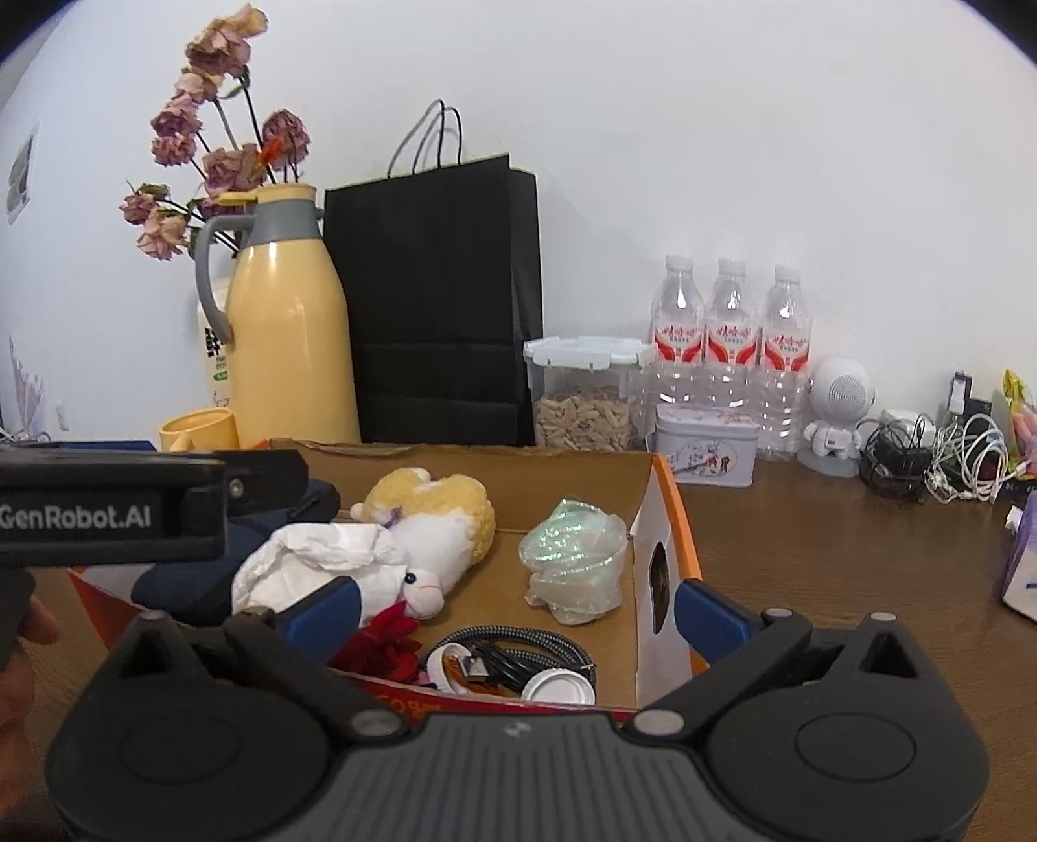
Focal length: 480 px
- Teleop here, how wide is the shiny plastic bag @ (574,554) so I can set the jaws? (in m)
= 0.057
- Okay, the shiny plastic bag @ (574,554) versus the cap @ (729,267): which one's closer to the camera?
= shiny plastic bag
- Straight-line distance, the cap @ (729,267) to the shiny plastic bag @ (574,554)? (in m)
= 0.400
